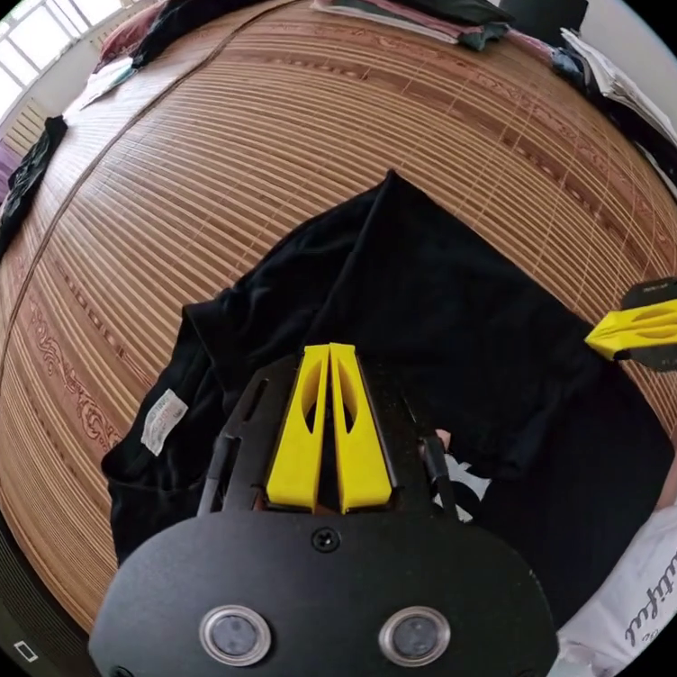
**point (x=409, y=463) vs point (x=356, y=185), which is further away
Reply in plain English.**
Comparing point (x=356, y=185) and point (x=409, y=463), the more distant object is point (x=356, y=185).

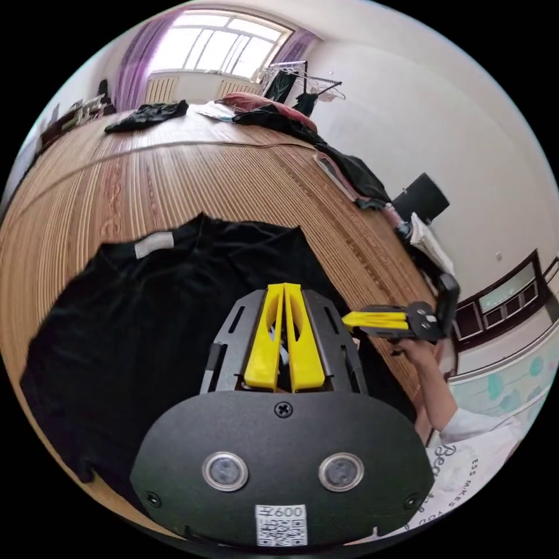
**point (x=163, y=243) vs point (x=346, y=253), which is further away
Reply in plain English.**
Comparing point (x=346, y=253) and point (x=163, y=243), the more distant object is point (x=346, y=253).

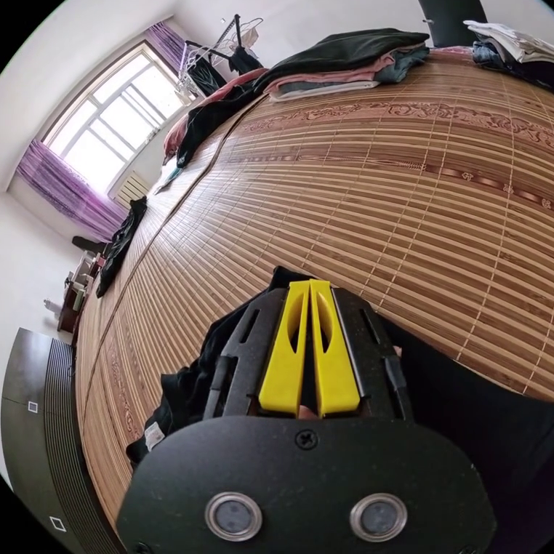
**point (x=398, y=238) vs point (x=349, y=233), which is further away
Reply in plain English.**
Comparing point (x=349, y=233) and point (x=398, y=238), the more distant object is point (x=349, y=233).

